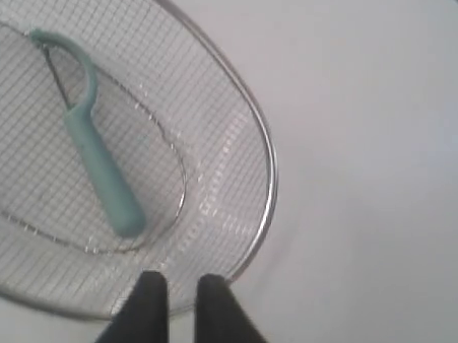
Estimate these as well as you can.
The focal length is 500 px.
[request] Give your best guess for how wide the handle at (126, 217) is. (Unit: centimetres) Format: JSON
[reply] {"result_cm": 2.0}
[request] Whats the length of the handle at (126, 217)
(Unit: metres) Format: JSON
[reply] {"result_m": 0.096}
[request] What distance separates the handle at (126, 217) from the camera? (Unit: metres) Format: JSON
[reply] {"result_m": 0.325}
